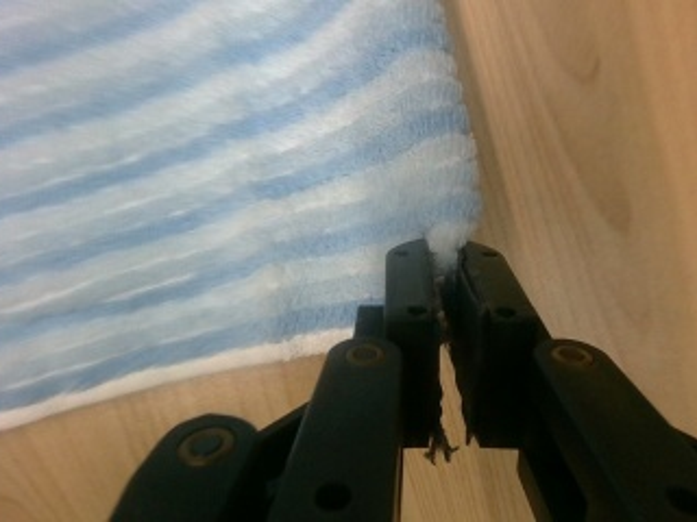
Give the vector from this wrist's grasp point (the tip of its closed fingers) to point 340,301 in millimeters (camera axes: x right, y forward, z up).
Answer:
(-22, 34, -4)

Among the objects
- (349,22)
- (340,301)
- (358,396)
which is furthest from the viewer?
(340,301)

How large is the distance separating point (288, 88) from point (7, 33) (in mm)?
84

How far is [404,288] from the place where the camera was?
0.089 meters

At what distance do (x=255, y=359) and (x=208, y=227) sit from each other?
0.045m

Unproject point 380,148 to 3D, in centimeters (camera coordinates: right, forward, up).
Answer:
(0.9, 13.3, 3.2)

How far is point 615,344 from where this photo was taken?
15.7 cm

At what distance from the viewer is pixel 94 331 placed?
0.157 metres

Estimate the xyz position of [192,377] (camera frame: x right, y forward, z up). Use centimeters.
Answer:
(-5.0, 15.9, -3.8)

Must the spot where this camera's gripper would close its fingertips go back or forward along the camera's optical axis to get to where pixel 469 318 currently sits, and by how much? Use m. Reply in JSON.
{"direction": "back", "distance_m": 0.026}

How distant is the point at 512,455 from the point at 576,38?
0.467ft

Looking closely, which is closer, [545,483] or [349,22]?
[545,483]

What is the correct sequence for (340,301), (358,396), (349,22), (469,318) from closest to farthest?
1. (358,396)
2. (469,318)
3. (349,22)
4. (340,301)

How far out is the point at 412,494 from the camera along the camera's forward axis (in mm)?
166

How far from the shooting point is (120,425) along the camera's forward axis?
162mm

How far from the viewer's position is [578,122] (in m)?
0.145

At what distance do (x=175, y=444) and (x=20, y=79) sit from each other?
135 mm

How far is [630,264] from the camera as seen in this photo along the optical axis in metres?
0.153

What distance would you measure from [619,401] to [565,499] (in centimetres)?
1.6

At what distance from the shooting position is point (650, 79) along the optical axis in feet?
0.469

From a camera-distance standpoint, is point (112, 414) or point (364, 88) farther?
point (112, 414)

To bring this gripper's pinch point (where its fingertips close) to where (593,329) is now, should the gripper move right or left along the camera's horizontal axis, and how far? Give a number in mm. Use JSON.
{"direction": "right", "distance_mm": 66}

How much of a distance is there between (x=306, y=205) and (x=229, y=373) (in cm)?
6.2

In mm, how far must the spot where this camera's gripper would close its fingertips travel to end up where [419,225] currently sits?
27

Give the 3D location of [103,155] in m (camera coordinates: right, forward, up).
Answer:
(-0.073, 0.149, 0.032)

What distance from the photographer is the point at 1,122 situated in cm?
14.8

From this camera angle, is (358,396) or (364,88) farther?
(364,88)
